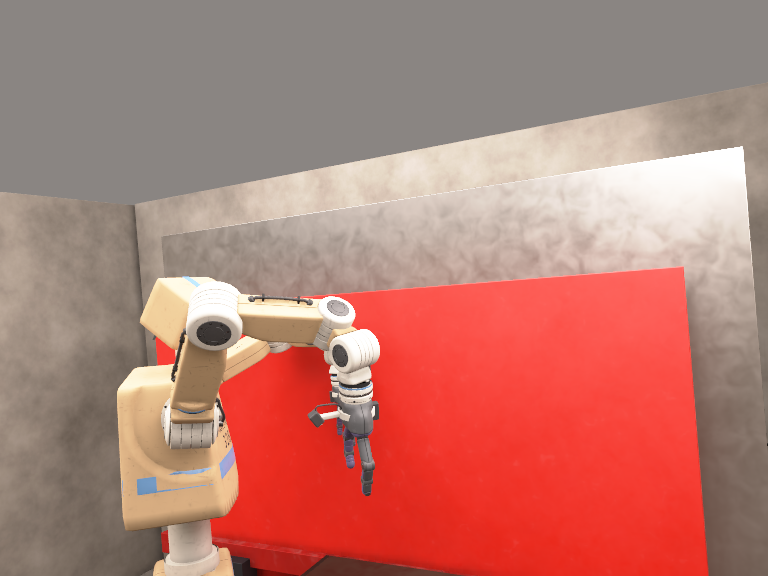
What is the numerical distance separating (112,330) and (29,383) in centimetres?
50.8

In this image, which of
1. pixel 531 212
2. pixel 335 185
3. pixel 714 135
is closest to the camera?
pixel 531 212

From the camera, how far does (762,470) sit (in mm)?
1504

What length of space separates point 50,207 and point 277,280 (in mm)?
1535

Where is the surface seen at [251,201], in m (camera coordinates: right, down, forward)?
(-0.652, -0.425, 3.013)

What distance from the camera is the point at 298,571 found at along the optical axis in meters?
1.92

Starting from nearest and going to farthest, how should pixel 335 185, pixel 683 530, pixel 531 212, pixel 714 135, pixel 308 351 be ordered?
1. pixel 683 530
2. pixel 531 212
3. pixel 308 351
4. pixel 714 135
5. pixel 335 185

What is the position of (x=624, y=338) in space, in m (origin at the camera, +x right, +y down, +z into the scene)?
(0.583, 0.122, 1.486)

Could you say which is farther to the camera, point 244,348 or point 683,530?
point 244,348

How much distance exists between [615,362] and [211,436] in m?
0.96

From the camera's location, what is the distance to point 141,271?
3377 mm

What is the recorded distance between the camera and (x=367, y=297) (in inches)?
71.04

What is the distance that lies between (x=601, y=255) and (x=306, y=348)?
91.0 cm

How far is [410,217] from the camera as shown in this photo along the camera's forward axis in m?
1.91

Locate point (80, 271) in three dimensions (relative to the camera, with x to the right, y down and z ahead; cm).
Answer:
(-153.0, -8.3, 308.9)

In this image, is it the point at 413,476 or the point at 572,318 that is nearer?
the point at 572,318

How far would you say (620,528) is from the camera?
1.51 metres

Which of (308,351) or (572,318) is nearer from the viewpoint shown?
(572,318)

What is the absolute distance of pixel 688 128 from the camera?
2.13 meters

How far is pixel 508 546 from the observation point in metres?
1.64

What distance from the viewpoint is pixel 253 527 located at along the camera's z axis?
2.03 metres

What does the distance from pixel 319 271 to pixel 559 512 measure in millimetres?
1044

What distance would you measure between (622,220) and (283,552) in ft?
4.69
